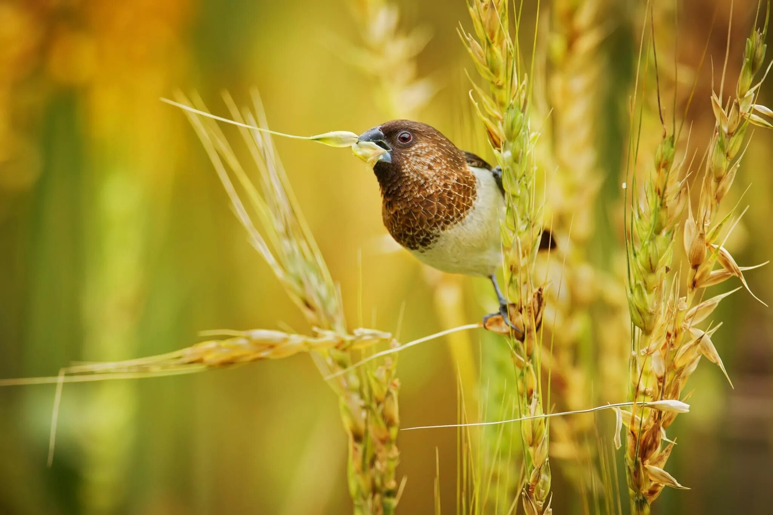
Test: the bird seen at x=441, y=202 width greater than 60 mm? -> No
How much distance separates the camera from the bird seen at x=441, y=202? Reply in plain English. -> Judging by eye, the bird seen at x=441, y=202 is 268 mm from the camera.
